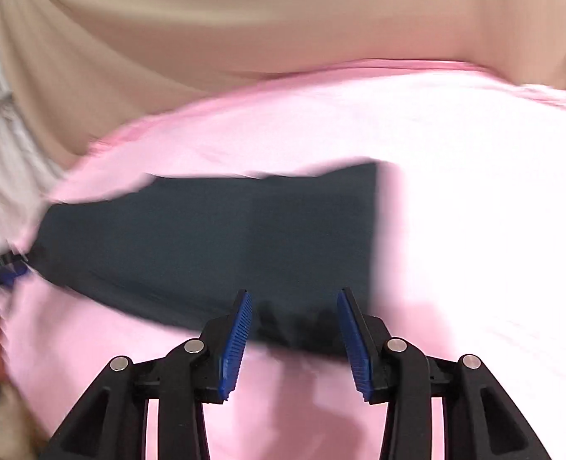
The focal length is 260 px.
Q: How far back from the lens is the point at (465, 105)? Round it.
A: 31 cm.
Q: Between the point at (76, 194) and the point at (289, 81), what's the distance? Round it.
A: 61 cm.
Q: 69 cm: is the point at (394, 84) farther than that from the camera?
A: No.
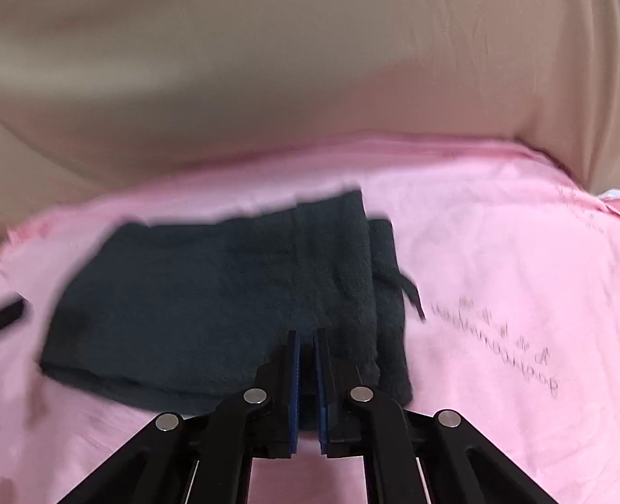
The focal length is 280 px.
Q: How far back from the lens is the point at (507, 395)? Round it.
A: 14 cm.
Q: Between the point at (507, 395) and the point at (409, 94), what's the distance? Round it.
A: 28 cm.
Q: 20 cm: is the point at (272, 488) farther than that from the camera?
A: No.
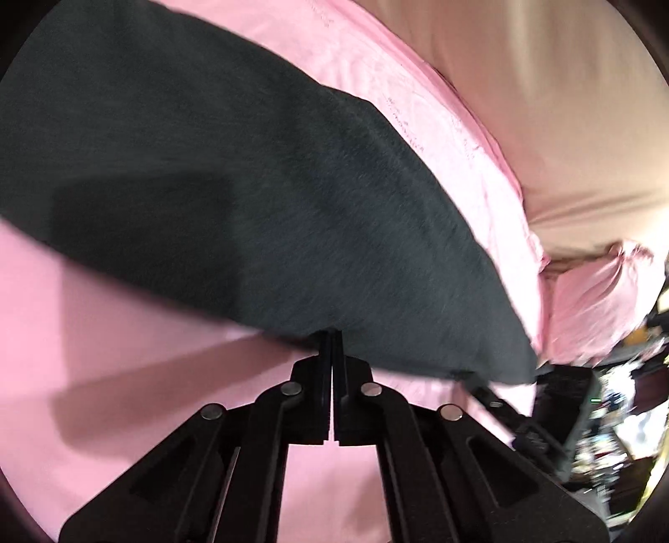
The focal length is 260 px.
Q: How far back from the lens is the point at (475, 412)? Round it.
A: 27 cm.
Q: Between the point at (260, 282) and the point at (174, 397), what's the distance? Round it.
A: 7 cm.
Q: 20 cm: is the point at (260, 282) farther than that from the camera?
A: No.
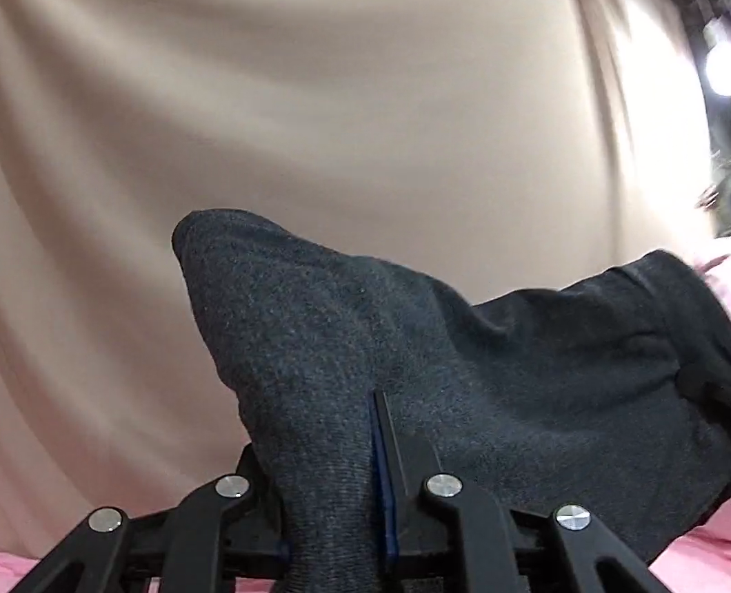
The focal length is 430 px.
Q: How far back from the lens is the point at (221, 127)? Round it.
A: 40 cm.
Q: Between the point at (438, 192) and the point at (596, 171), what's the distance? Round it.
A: 26 cm.
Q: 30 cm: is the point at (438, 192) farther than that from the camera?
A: Yes.
